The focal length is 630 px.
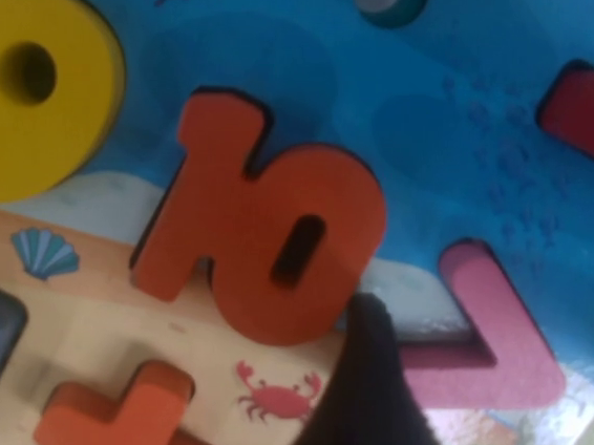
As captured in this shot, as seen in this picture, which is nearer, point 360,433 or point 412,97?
point 360,433

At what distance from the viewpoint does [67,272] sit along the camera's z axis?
0.115 m

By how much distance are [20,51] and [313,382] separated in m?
0.078

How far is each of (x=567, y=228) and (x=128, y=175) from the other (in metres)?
0.079

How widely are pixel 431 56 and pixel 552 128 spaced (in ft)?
0.080

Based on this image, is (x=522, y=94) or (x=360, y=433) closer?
(x=360, y=433)

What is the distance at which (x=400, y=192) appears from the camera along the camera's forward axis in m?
0.114

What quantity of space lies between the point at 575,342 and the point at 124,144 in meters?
0.092

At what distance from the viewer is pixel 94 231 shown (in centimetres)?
11.4

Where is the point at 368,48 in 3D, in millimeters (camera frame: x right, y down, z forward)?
(12, -29, 107)

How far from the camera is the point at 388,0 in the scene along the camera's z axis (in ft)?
0.347

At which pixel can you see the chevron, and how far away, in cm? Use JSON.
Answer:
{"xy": [486, 325], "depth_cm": 11.6}

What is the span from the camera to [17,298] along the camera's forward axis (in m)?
0.117

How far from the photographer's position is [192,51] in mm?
106

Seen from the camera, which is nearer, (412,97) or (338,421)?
(338,421)

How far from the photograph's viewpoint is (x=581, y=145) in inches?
4.36

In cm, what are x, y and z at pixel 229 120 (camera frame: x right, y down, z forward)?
(-1.1, -1.7, 10.3)

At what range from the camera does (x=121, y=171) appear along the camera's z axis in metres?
0.111
